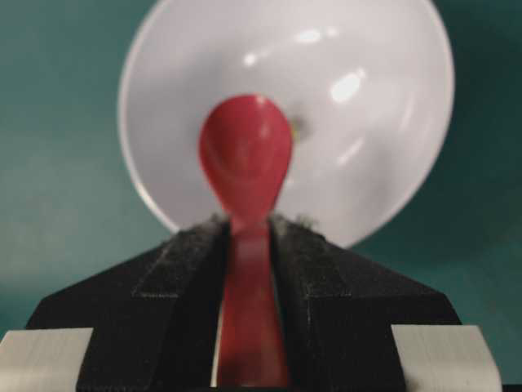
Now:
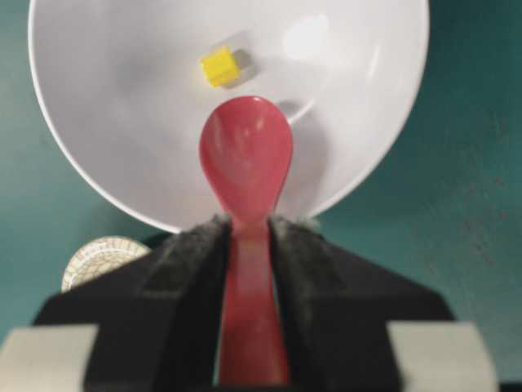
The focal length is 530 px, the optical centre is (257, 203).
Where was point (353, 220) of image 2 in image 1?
[407, 262]
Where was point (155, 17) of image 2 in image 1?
[220, 91]
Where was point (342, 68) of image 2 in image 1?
[381, 117]
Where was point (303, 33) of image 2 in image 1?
[345, 94]
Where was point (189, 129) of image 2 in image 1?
hidden
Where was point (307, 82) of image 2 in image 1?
[352, 133]
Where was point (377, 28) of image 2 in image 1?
[408, 76]
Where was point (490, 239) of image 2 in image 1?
out of view
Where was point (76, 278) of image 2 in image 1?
hidden
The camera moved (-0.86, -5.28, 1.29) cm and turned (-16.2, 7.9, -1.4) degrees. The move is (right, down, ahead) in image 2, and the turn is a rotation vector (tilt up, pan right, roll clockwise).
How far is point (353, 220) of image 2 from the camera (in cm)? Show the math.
Same point in image 1: (407, 262)
Lens distortion: small
Corrected for the turn = (407, 262) rotated by (16.2, -7.9, 1.4) degrees = (331, 114)
Parallax in y = 114 − 220 = -106 px
Pixels from centre = 114 − 203 = -89 px
Depth = (focal length × move down − pixels from centre × move ahead) / parallax = (530 × (-5.28) − (-89) × 1.29) / (-106) = (-2798.4 − (-114.81)) / (-106) = -2683.59 / (-106) = 25.3 cm
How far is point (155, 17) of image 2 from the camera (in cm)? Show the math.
Same point in image 1: (220, 91)
Lens distortion: small
Corrected for the turn = (220, 91) rotated by (16.2, -7.9, 1.4) degrees = (142, -87)
Parallax in y = -87 − 17 = -104 px
Pixels from centre = -87 − 203 = -290 px
Depth = (focal length × move down − pixels from centre × move ahead) / parallax = (530 × (-5.28) − (-290) × 1.29) / (-104) = (-2798.4 − (-374.1)) / (-104) = -2424.3 / (-104) = 23.3 cm
